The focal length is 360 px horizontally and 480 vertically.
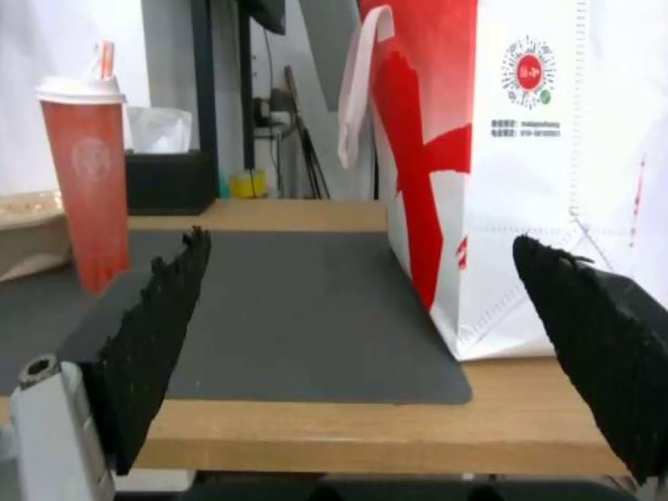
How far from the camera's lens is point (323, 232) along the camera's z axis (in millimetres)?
657

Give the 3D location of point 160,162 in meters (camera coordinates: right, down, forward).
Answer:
(-0.357, -0.136, 0.733)

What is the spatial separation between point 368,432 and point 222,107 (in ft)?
3.955

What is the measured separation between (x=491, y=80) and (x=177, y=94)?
922 millimetres

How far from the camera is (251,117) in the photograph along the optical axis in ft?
4.972

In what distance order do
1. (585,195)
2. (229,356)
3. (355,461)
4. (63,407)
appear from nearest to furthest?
(63,407), (355,461), (585,195), (229,356)

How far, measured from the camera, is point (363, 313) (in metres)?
0.412

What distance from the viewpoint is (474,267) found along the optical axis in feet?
1.011

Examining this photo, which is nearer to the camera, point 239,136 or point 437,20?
point 437,20

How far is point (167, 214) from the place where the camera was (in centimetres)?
75.8

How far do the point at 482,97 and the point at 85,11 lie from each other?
931 mm

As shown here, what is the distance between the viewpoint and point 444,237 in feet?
1.042

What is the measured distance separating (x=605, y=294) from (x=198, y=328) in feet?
1.223

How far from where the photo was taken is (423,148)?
1.067 ft

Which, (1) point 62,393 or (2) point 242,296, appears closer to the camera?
(1) point 62,393

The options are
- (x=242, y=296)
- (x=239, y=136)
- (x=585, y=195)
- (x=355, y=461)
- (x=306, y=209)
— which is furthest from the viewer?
(x=239, y=136)

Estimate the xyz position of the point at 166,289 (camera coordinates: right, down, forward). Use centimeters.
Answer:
(-4.5, 0.8, 9.7)

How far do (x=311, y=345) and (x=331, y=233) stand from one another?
0.312 metres

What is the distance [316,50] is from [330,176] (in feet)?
3.391

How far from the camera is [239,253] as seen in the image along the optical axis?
573 mm

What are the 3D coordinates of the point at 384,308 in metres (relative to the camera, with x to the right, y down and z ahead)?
(0.059, 0.050, 0.419)

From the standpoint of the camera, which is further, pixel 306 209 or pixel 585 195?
pixel 306 209

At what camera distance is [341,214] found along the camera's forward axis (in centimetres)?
77.1
